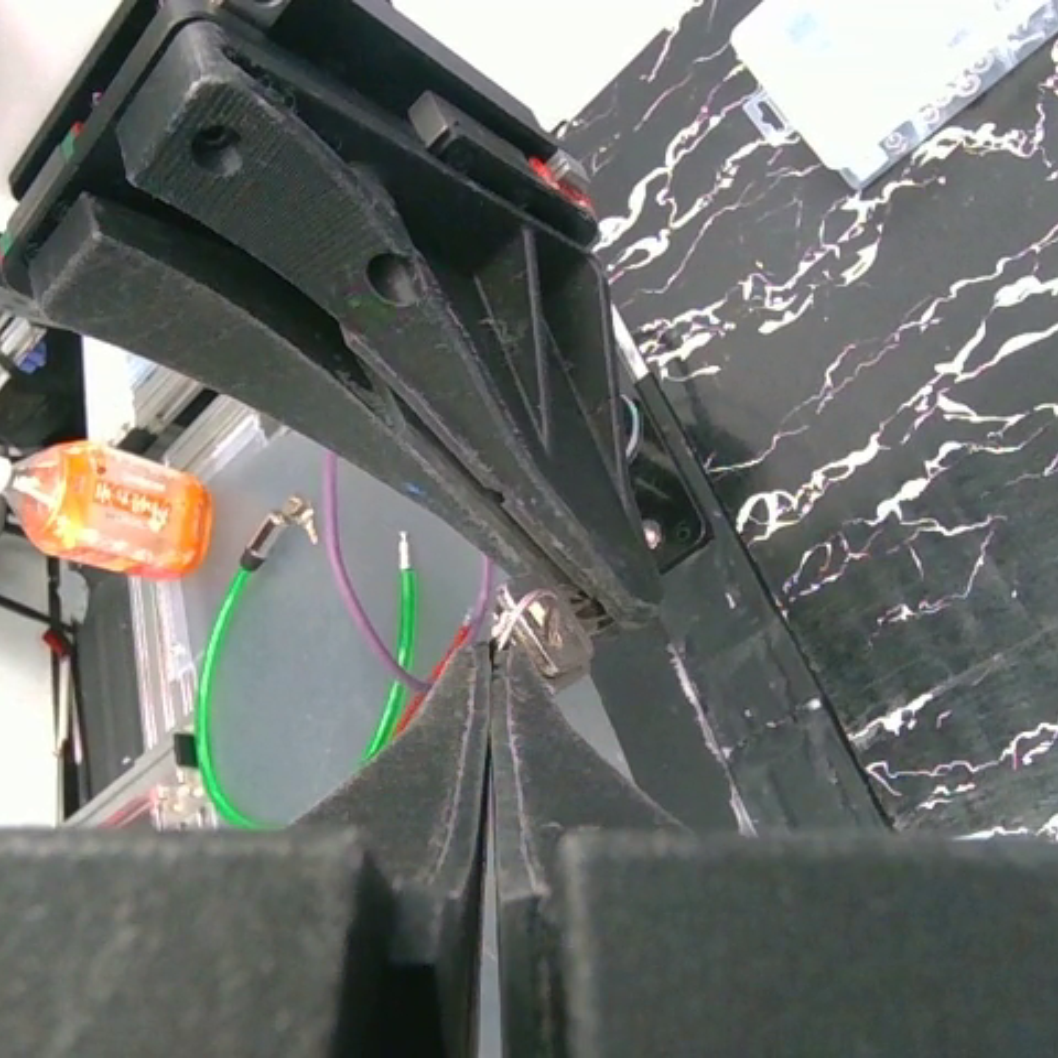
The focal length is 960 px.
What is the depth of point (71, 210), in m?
0.150
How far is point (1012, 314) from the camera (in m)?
0.477
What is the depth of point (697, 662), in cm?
54.2
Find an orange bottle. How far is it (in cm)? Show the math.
Pixel: (109, 508)
Opposite edges: (73, 559), (110, 449)
Size in the image = sqrt((110 - 73)^2 + (559 - 449)^2) = 116 px
Actual size: about 10.2 cm
Distance = focal length * actual size / size in the image = 960 * 10.2 / 116 = 84.4 cm
